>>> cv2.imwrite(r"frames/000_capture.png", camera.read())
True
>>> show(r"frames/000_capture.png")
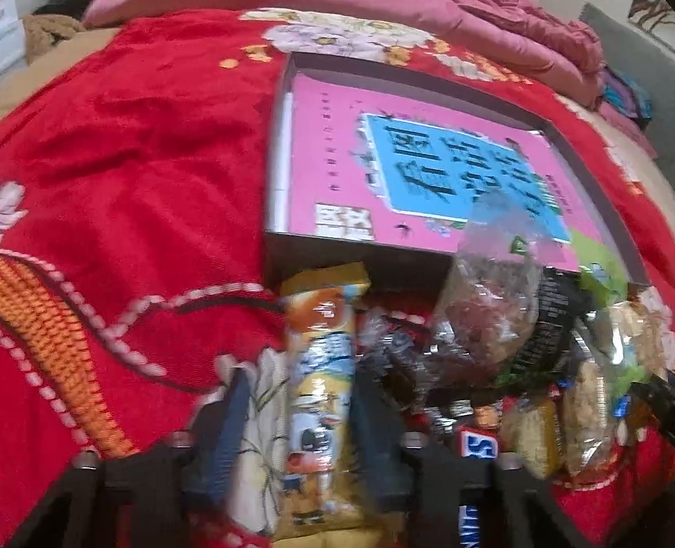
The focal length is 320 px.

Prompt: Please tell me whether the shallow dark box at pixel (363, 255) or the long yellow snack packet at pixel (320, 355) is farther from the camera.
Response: shallow dark box

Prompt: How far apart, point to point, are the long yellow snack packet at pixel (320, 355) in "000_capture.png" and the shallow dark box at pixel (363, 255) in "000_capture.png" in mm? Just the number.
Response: 46

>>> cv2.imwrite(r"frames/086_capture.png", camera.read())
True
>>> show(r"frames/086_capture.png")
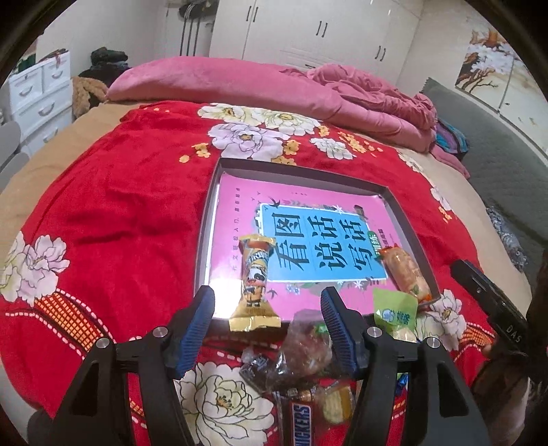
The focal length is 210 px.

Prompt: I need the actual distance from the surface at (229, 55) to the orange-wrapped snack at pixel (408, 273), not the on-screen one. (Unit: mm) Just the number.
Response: 2657

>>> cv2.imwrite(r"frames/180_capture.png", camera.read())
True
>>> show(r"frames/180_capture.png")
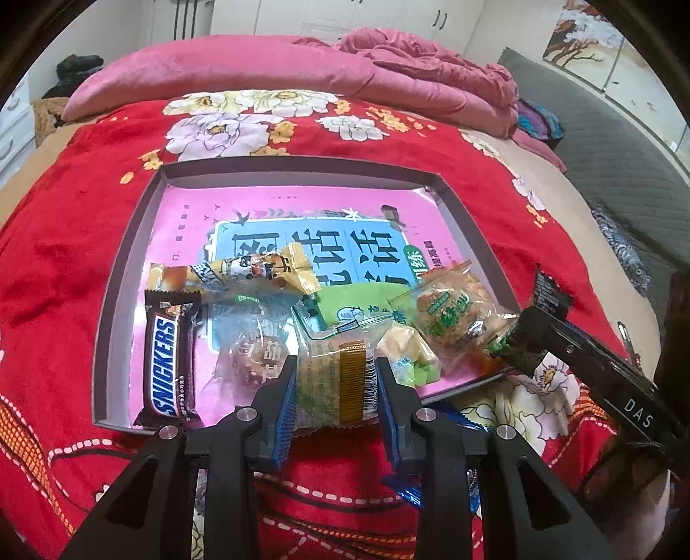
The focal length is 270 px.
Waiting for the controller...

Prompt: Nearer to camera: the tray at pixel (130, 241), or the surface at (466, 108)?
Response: tray at pixel (130, 241)

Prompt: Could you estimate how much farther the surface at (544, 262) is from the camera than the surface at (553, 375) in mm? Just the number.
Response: 91

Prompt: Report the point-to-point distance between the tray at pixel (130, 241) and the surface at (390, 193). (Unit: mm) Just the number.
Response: 253

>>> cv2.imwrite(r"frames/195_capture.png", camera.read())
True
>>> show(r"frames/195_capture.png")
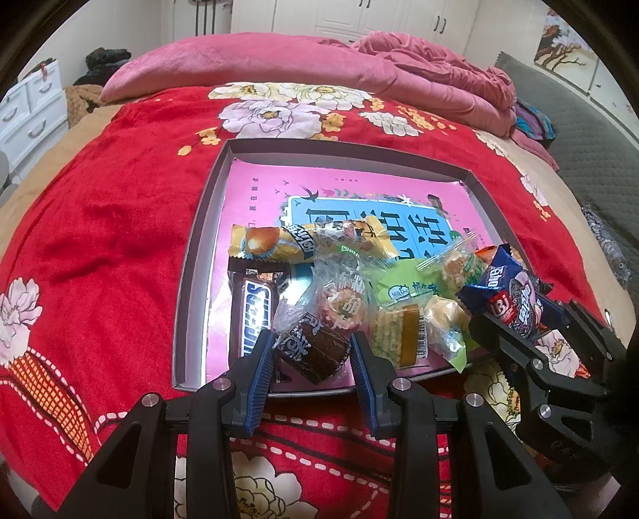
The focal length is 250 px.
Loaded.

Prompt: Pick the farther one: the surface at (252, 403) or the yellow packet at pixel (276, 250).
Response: yellow packet at pixel (276, 250)

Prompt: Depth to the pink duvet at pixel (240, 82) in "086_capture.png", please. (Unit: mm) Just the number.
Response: 498

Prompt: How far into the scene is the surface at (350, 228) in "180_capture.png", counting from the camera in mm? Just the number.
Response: 230

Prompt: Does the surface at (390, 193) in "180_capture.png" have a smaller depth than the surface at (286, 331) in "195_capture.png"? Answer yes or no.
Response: no

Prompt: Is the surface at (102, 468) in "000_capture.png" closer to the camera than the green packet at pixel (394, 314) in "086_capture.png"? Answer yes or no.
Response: yes

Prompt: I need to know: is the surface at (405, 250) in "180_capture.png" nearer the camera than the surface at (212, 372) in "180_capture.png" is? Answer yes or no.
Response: no

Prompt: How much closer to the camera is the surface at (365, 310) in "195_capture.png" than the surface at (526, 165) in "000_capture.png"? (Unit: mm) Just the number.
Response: 131

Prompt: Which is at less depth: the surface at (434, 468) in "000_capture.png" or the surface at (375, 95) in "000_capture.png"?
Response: surface at (434, 468) in "000_capture.png"

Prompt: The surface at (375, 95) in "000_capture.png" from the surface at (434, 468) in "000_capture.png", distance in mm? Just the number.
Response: 293

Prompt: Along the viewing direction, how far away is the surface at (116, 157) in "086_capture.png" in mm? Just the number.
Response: 278

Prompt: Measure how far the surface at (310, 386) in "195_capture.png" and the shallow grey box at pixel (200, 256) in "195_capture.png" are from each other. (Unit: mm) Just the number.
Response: 109

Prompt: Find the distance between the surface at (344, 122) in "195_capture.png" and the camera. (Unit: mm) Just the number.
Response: 294

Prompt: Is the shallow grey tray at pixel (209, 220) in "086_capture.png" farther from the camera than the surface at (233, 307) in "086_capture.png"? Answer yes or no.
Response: yes

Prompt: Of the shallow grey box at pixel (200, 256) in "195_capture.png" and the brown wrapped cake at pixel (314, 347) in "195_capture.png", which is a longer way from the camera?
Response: shallow grey box

